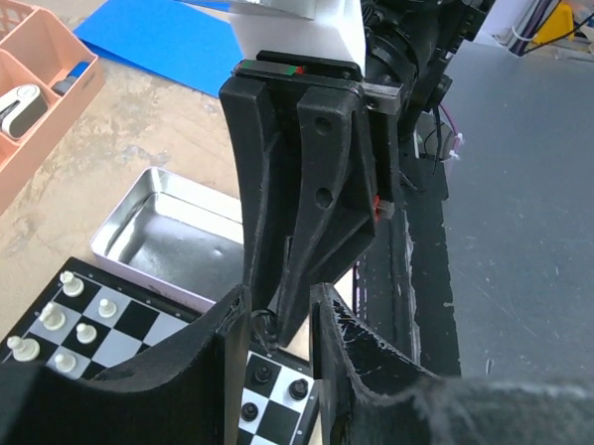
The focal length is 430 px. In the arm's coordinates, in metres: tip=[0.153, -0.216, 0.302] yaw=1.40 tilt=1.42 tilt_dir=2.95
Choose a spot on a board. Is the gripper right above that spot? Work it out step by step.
Board: at (274, 422)
Going straight down, the gripper lands at: (256, 426)
Gap right in the image ≈ 0.016 m
Gap up in the image ≈ 0.001 m
Image right, in the arm's axes = (cos(yaw), sin(yaw)) = (cos(1.40), sin(1.40)) = (0.170, 0.985)
Image up, in the arm's axes = (-sin(yaw), cos(yaw)) = (-0.985, 0.170)
Move = gap right × image right + gap up × image up = 0.016 × (0.170, 0.985) + 0.001 × (-0.985, 0.170) = (0.002, 0.016) m
Goal = tip + move = (0.153, -0.216) + (0.002, 0.016) = (0.155, -0.200) m
Distance to move = √(0.002² + 0.016²) = 0.016 m
Lined up (within 0.02 m)? 0.016 < 0.02, so yes
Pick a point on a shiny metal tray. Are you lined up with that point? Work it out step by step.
Shiny metal tray: at (169, 238)
Going straight down, the gripper lands at: (256, 426)
Gap right in the image ≈ -0.107 m
Gap up in the image ≈ 0.185 m
Image right, in the arm's axes = (cos(yaw), sin(yaw)) = (cos(1.40), sin(1.40)) = (0.170, 0.985)
Image up, in the arm's axes = (-sin(yaw), cos(yaw)) = (-0.985, 0.170)
Move = gap right × image right + gap up × image up = -0.107 × (0.170, 0.985) + 0.185 × (-0.985, 0.170) = (-0.200, -0.074) m
Goal = tip + move = (0.153, -0.216) + (-0.200, -0.074) = (-0.047, -0.290) m
Distance to move = √((-0.200)² + (-0.074)²) = 0.213 m
Lined up (within 0.02 m)? 0.213 ≥ 0.02, so no
